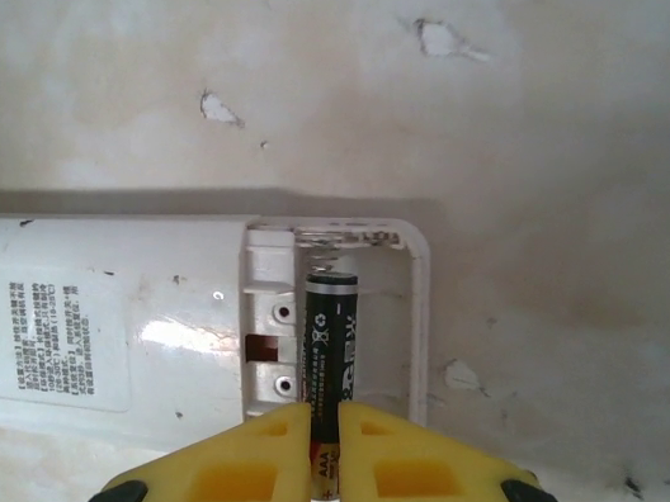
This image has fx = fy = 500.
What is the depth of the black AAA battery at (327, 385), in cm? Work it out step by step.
Real span ≈ 4.4 cm
Edge pixels: (323, 500), (332, 272)
Span in pixels = √((332 − 323)² + (500 − 272)²) = 228 px
Distance from the camera = focal length × real span / span in pixels = 500 × 4.4 / 228 = 9.6 cm
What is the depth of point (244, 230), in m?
0.104
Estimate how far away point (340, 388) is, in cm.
9.7
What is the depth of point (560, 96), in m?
0.100
